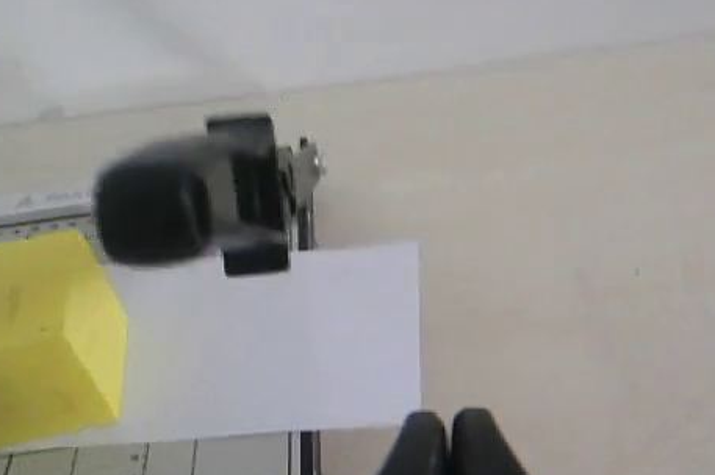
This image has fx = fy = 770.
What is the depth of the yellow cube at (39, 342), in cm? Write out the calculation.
Physical span: about 8.6 cm
Endpoints: (39, 236), (39, 438)
Span in pixels = 438 - 236 = 202 px
Depth = focal length * physical span / span in pixels = 770 * 8.6 / 202 = 32.8 cm
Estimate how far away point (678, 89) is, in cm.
54.6
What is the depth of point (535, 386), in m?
0.383
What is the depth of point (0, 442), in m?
0.330
